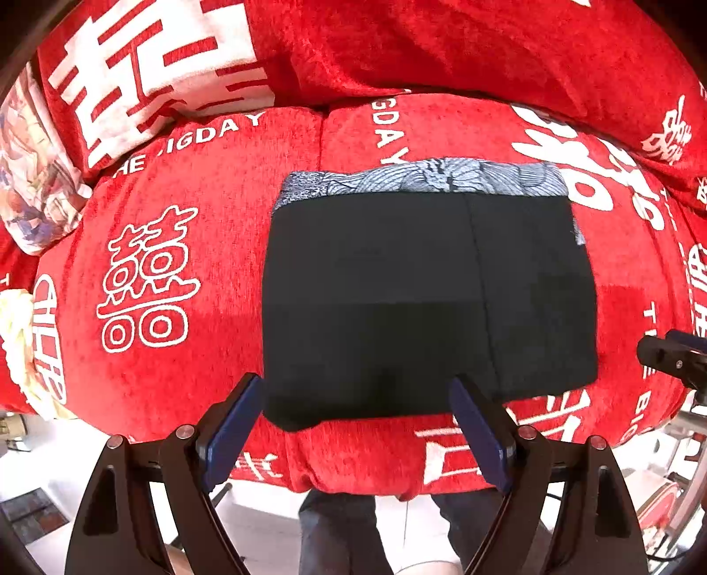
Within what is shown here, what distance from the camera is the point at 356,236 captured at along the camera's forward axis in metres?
0.160

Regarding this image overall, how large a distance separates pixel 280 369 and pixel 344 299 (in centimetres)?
5.6

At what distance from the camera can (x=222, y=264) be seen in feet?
0.836

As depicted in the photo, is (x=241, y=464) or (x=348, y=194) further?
(x=241, y=464)

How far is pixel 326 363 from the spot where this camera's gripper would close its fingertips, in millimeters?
26

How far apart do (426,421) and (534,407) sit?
4.53 inches

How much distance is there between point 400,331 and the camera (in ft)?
0.490

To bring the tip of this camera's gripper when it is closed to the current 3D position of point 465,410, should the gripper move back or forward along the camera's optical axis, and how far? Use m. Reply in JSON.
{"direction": "back", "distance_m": 0.038}

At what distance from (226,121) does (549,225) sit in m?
0.384

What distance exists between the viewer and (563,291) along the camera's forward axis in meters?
0.141

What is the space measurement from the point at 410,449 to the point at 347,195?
221 mm

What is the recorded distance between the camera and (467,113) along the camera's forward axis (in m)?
0.269

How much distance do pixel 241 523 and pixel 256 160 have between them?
107.9 cm

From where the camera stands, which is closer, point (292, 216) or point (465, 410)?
point (465, 410)

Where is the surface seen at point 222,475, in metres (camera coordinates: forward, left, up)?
(0.069, 0.043, -0.057)

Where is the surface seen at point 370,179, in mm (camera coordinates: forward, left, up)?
(163, -10, 79)

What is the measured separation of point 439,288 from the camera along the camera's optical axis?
0.491 ft

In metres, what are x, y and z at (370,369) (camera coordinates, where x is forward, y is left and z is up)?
(0.149, -0.009, -0.037)

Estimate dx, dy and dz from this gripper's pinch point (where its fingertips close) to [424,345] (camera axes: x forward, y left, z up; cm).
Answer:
(1.6, -3.9, 1.1)

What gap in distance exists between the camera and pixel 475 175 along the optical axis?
15.8 centimetres

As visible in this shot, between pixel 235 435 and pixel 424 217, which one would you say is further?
pixel 424 217

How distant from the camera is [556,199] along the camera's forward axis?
154mm

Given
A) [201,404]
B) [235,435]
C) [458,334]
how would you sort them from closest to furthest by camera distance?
1. [235,435]
2. [458,334]
3. [201,404]

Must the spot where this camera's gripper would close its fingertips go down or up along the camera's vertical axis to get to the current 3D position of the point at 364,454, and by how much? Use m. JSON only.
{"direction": "down", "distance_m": 0.108}

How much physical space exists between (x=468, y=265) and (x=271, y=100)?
34.0cm

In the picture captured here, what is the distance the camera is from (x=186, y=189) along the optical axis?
26.7 centimetres

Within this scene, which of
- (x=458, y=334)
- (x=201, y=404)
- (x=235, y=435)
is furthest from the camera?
(x=201, y=404)
